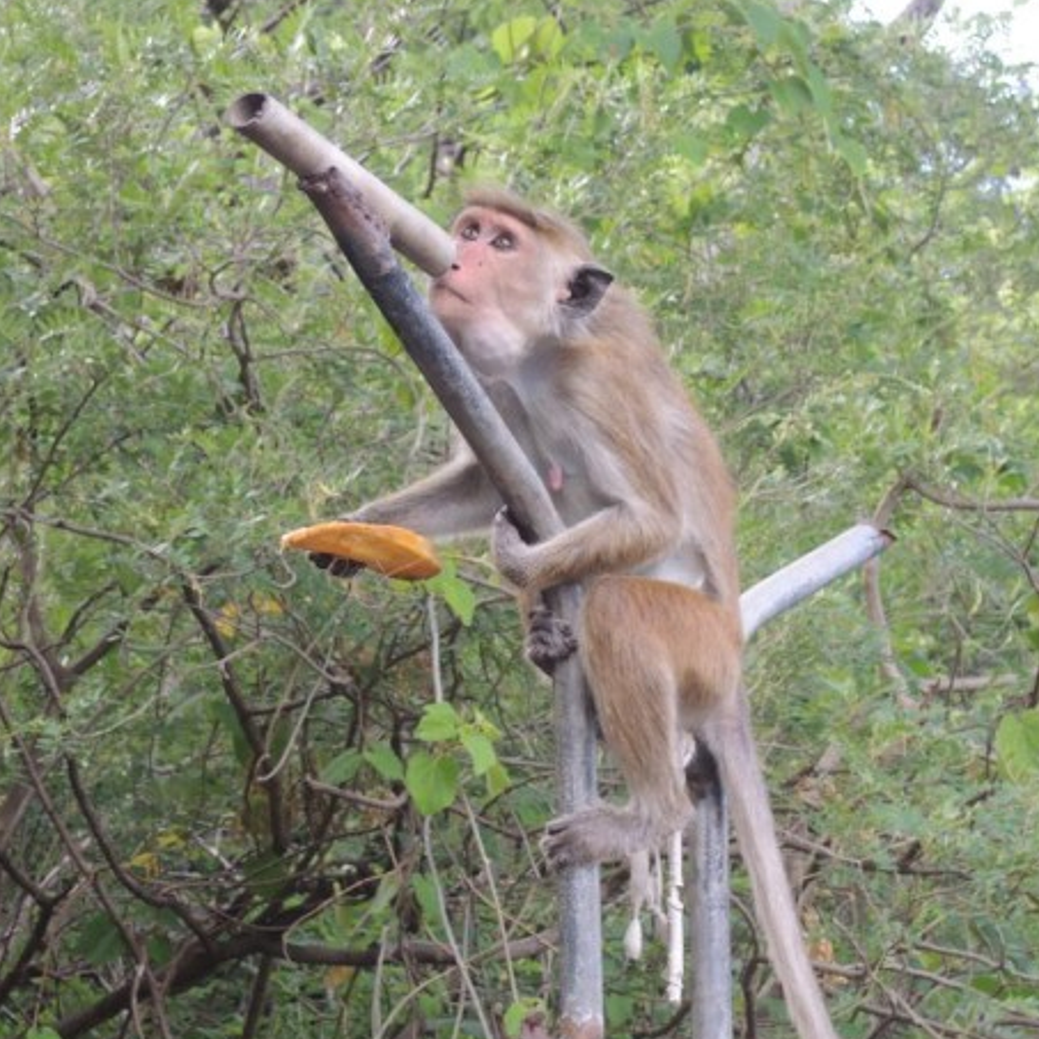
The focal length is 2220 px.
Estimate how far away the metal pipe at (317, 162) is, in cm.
226.0
